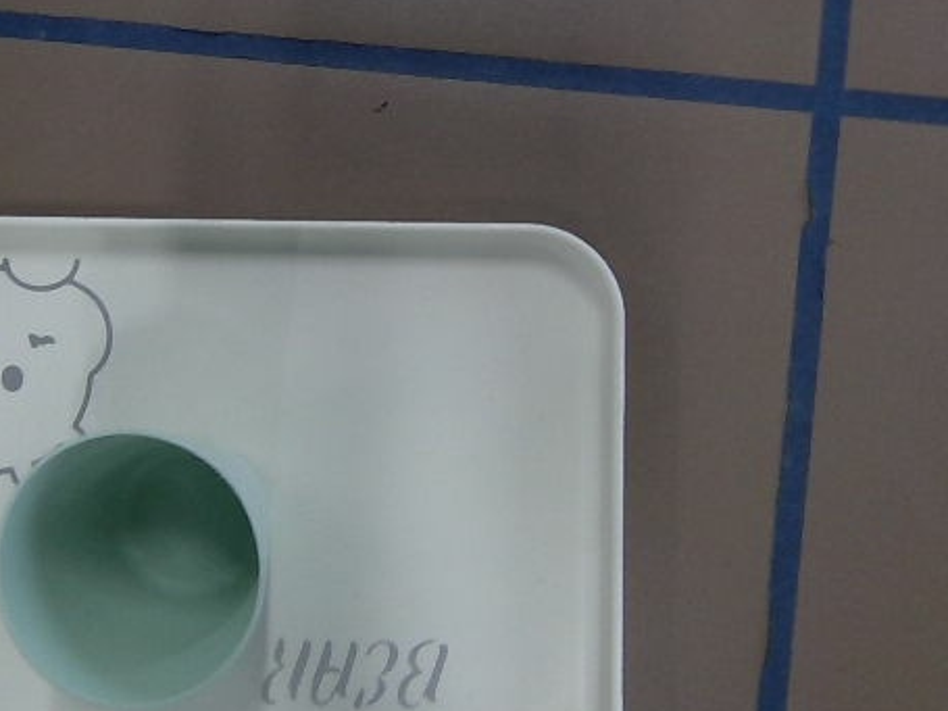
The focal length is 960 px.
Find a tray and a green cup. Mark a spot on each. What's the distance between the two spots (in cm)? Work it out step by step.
Tray: pixel (411, 378), depth ≈ 34.4 cm
Green cup: pixel (132, 572), depth ≈ 33.7 cm
Difference across the image ≈ 11.9 cm
Depth difference = 34.4 − 33.7 = 0.7 cm
Straight-line distance = √(difference across the image² + depth difference²) = √(11.9² + 0.7²) = 11.9 cm
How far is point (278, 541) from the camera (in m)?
0.344
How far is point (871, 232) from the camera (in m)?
0.340
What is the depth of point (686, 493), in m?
0.339
